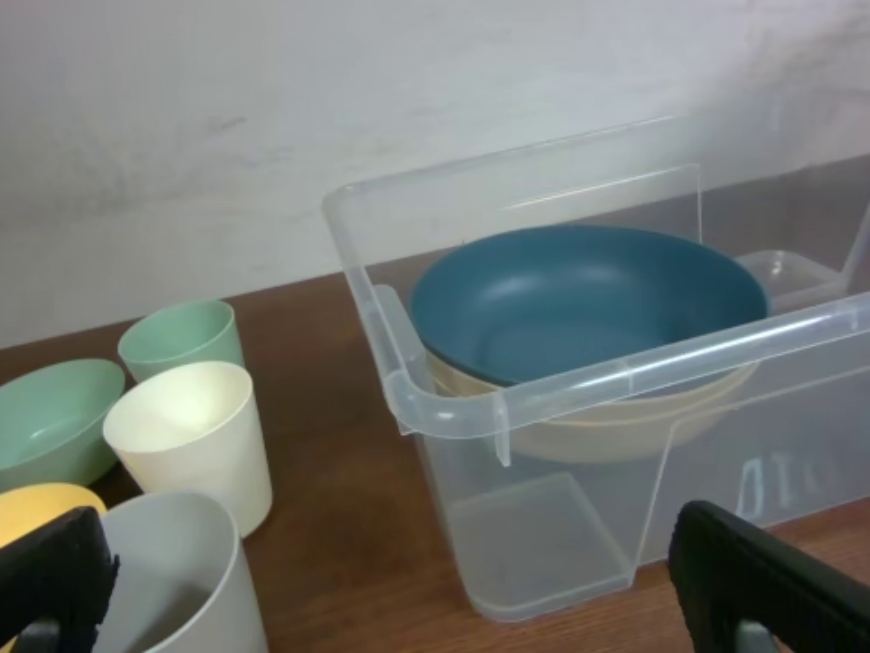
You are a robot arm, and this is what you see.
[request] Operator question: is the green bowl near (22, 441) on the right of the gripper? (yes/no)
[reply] no
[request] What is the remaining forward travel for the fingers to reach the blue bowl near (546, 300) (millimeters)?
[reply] 326
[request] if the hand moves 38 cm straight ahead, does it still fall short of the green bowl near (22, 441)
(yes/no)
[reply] no
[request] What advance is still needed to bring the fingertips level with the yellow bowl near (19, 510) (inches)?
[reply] 7
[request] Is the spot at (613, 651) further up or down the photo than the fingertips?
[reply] down
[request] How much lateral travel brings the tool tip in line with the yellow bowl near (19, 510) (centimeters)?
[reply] 20 to the left
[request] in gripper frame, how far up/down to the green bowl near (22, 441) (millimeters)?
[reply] 195 down
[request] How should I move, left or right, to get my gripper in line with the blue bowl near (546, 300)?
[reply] right
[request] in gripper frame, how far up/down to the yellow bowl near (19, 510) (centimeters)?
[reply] 16 down
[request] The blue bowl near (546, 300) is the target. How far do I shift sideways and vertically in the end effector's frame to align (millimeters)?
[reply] 109 to the right; 99 down
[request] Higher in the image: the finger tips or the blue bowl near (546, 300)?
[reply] the blue bowl near (546, 300)
